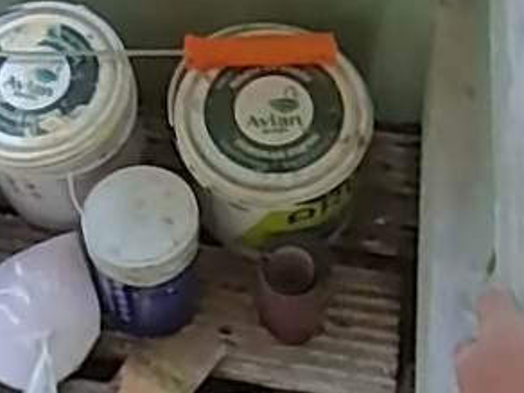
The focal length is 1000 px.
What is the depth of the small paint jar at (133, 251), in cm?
97.8
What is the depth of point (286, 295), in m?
0.955
